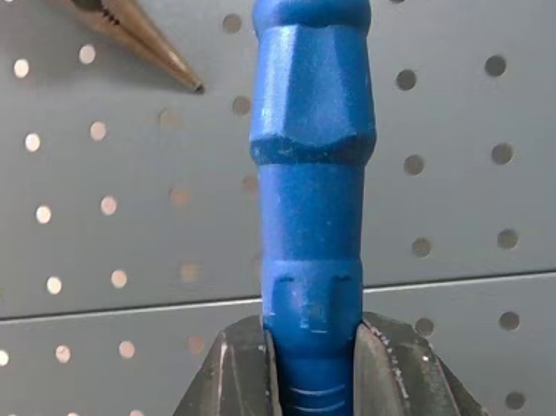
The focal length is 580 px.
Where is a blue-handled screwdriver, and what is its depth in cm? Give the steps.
Pixel: (313, 132)
Edges: (261, 281), (361, 281)
Apparent size = 361 - 261 = 100 px
Actual size: about 1.6 cm
Distance = focal length * actual size / apparent size = 580 * 1.6 / 100 = 9.3 cm
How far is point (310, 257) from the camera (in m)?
0.089
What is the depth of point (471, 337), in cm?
17.0
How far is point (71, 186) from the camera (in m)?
0.190
